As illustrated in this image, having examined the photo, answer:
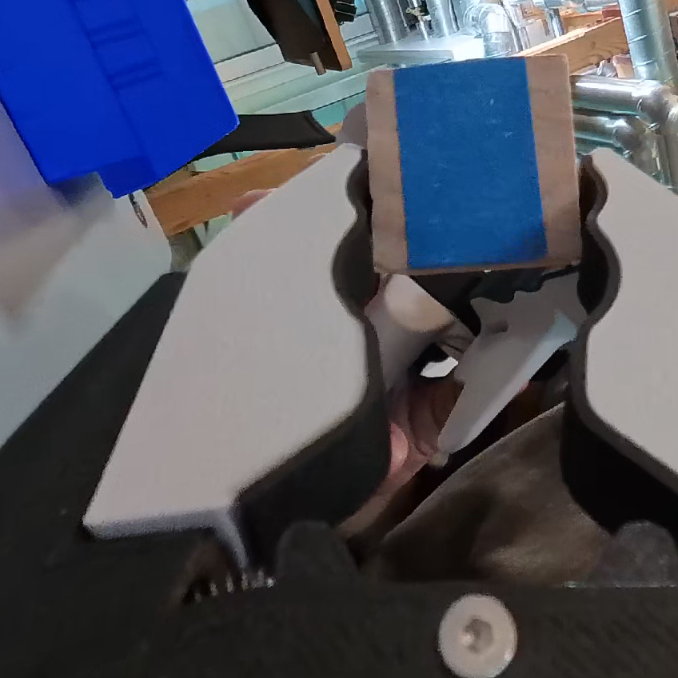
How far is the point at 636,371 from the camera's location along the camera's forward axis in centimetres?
7.4

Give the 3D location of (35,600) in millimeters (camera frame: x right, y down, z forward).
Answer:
(-24, 21, 70)

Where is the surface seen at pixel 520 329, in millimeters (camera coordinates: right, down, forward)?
(54, -4, 185)

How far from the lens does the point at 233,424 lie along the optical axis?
3.11 inches

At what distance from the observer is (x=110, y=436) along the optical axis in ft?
0.265

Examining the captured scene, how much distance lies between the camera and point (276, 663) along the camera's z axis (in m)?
0.057

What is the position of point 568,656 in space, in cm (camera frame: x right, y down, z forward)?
(1.8, 2.3, 5.3)

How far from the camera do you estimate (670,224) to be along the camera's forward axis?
3.60 inches

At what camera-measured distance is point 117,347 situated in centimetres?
9.1

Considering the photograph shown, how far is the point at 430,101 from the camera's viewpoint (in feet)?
0.360

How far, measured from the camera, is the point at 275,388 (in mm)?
81

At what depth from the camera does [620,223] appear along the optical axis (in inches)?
3.68
